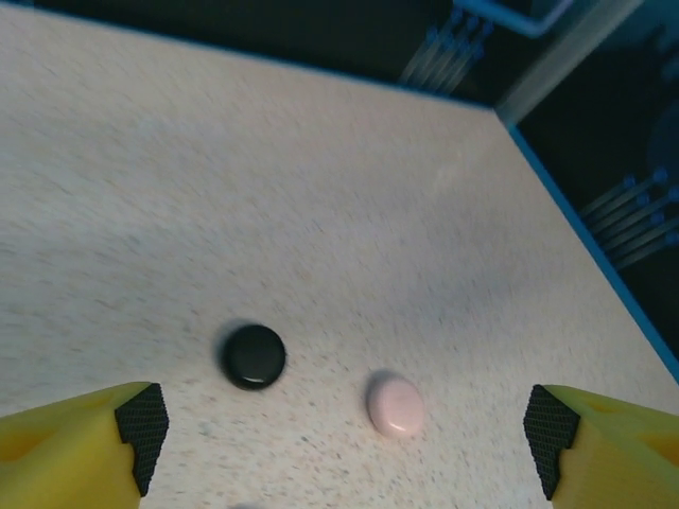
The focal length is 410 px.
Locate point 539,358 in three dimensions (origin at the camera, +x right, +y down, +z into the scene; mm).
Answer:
(229, 121, 471)

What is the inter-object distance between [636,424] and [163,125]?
42.4 cm

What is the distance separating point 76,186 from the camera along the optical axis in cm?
32.3

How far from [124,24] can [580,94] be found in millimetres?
728

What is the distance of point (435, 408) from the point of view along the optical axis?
0.368 metres

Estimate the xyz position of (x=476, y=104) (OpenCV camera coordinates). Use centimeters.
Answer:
(27.0, -29.4, 80.8)

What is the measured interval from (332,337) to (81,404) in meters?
0.289

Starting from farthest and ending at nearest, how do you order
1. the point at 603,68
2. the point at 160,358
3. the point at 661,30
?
1. the point at 603,68
2. the point at 661,30
3. the point at 160,358

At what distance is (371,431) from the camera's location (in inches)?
12.92

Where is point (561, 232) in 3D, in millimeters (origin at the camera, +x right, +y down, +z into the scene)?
(360, -34, 664)

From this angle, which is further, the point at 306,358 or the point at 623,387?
the point at 623,387

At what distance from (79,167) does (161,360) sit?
176 millimetres

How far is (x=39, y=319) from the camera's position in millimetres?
263

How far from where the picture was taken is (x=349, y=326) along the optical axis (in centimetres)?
37.3

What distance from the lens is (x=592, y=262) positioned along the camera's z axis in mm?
659

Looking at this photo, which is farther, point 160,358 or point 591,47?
point 591,47

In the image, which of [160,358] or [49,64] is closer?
[160,358]

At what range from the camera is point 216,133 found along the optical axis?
425 mm

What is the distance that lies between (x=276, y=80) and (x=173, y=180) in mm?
231

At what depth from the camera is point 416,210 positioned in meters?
0.513

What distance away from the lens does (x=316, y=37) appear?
56.6 cm

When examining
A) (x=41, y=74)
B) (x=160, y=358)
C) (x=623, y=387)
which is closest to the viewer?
(x=160, y=358)

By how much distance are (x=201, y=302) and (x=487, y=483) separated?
11.22 inches
